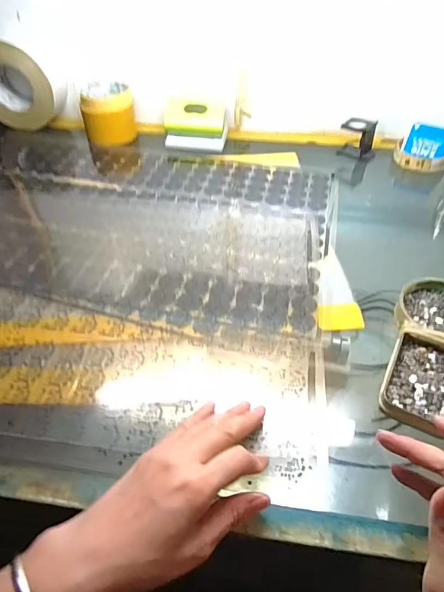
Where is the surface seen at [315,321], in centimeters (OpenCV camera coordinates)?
(9.5, 2.6, 41.4)

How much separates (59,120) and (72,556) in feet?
2.466

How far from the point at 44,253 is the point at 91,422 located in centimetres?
24.4

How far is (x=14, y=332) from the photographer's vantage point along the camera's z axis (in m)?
0.406

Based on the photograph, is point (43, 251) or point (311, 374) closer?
point (311, 374)

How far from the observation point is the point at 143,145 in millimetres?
730

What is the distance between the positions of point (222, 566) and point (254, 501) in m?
0.351

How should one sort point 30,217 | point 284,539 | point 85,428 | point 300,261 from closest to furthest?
point 284,539, point 85,428, point 300,261, point 30,217

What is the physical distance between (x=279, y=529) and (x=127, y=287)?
27.7cm

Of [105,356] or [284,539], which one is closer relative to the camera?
[284,539]

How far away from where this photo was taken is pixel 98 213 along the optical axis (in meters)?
0.555

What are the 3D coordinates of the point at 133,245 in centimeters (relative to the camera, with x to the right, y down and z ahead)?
(-11.0, -6.3, 50.5)

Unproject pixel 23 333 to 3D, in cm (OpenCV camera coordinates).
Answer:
(-19.7, 3.7, 40.5)

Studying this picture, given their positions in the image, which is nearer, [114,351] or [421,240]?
[114,351]

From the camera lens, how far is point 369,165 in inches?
27.96

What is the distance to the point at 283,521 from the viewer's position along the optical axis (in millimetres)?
292

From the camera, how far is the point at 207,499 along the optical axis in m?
0.252

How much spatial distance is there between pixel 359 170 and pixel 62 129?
559mm

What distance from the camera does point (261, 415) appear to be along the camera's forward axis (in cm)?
32.9

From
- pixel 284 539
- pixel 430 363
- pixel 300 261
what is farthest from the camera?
pixel 300 261

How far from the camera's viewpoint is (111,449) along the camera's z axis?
321mm

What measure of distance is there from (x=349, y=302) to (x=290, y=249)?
0.104m

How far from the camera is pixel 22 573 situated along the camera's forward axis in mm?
240
